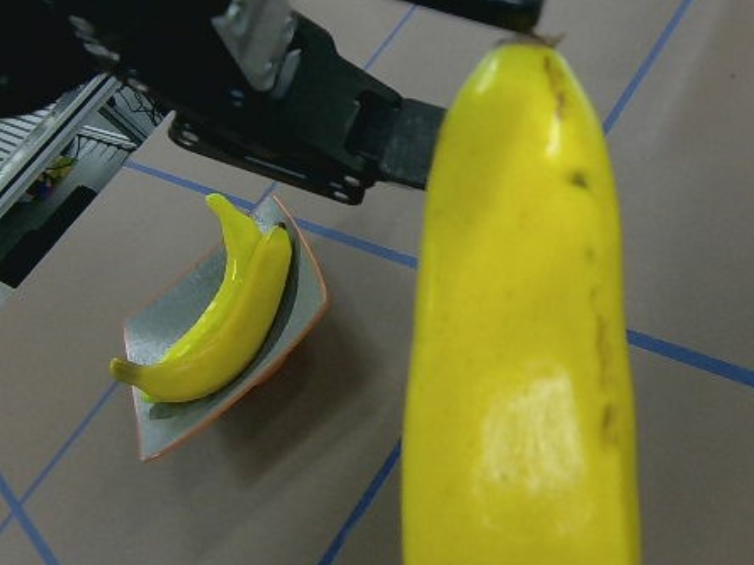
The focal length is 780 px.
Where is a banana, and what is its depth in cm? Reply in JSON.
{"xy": [520, 501], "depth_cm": 13.1}
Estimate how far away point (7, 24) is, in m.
0.167
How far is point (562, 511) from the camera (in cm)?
13.0
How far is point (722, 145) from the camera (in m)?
0.610
